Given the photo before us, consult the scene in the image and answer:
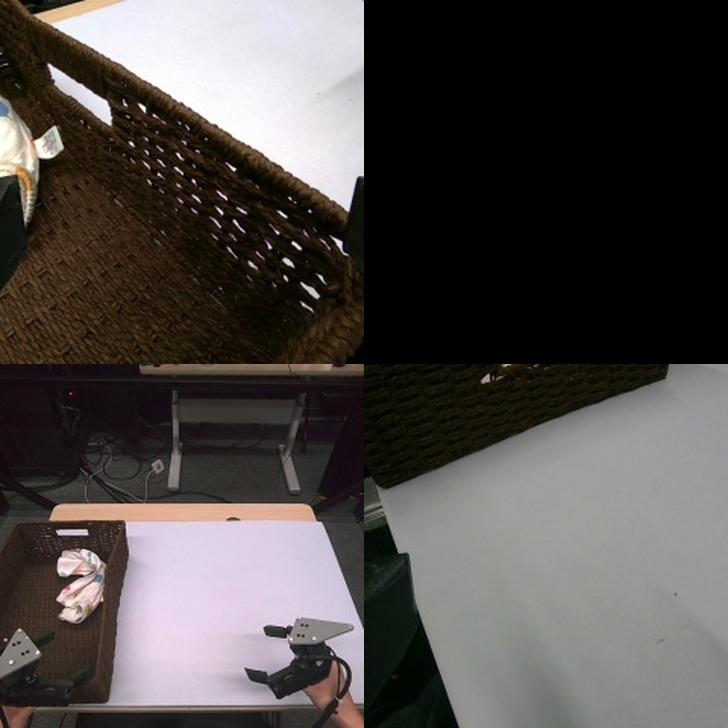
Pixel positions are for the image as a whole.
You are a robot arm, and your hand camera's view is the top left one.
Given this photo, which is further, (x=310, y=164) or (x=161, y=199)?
(x=310, y=164)

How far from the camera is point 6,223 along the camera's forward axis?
79mm

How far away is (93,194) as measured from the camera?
256 millimetres

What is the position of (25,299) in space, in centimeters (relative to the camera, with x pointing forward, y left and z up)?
(19.7, 9.8, -7.3)

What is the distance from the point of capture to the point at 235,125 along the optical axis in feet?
1.074

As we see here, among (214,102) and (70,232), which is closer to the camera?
(70,232)

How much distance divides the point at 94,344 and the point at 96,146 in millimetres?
130

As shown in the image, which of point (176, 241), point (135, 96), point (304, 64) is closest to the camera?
point (135, 96)

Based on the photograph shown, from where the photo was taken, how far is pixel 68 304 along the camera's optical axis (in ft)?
0.649

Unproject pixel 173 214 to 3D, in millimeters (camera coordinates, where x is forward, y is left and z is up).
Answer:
(201, 5, -20)

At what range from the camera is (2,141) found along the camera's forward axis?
24.0 centimetres

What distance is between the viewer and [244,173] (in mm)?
133

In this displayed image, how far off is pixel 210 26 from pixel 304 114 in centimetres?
21.8

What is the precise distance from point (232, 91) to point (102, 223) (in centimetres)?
21.5

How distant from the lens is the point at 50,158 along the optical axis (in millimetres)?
279

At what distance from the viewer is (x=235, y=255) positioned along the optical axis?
0.556 ft

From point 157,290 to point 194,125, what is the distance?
11.7 centimetres
